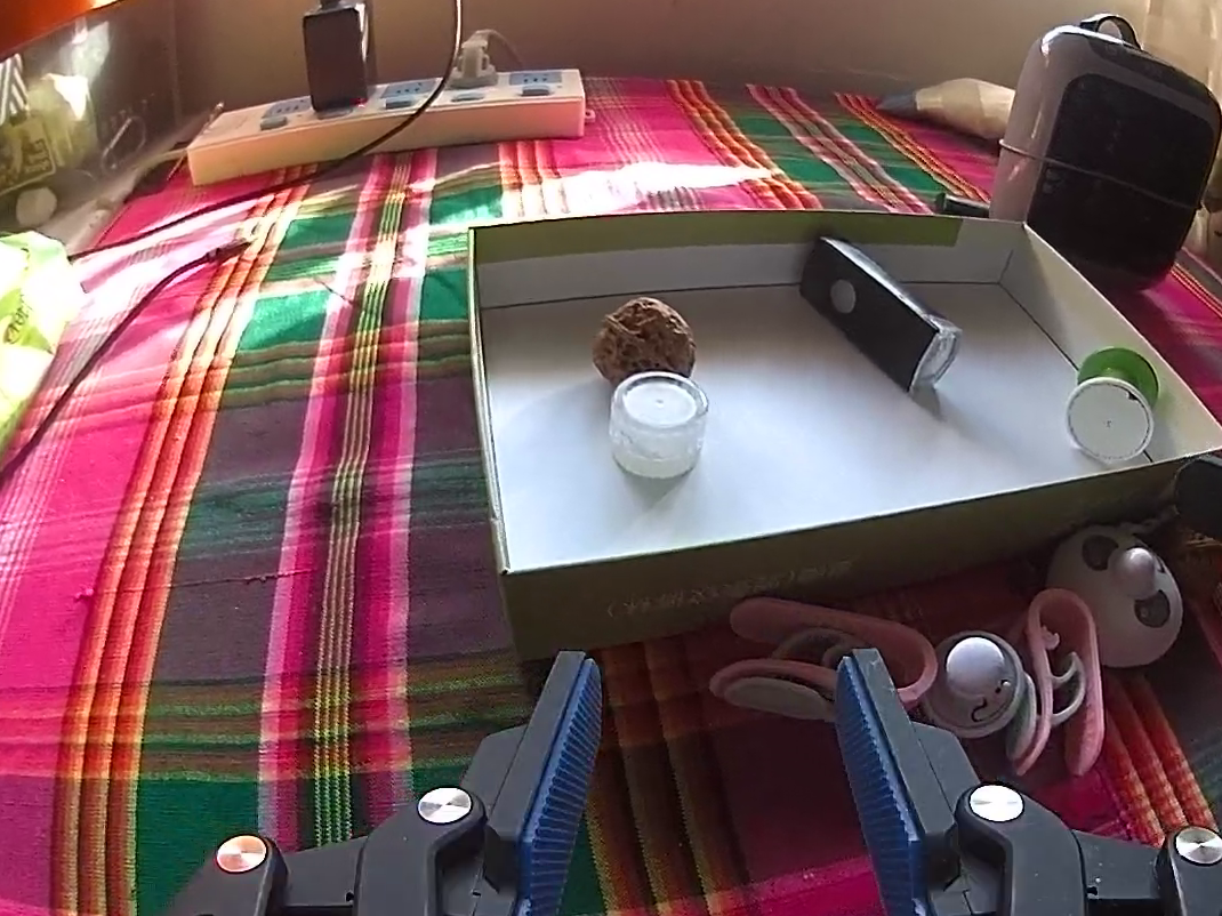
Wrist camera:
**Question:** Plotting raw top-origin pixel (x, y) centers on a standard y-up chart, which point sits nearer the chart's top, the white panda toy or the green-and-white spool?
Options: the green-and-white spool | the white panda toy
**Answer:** the white panda toy

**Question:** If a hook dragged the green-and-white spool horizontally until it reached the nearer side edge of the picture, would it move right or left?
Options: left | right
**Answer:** right

